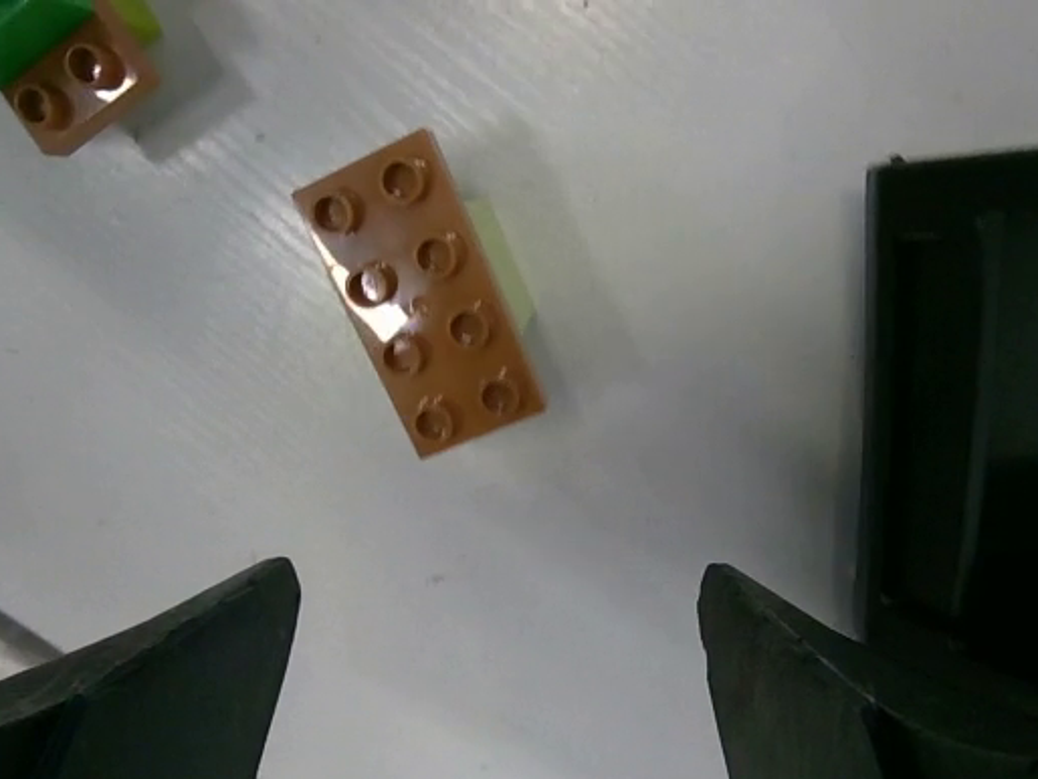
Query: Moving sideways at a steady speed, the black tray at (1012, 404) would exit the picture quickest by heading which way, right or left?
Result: Right
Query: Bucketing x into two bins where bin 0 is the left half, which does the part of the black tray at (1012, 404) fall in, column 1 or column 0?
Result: Column 1
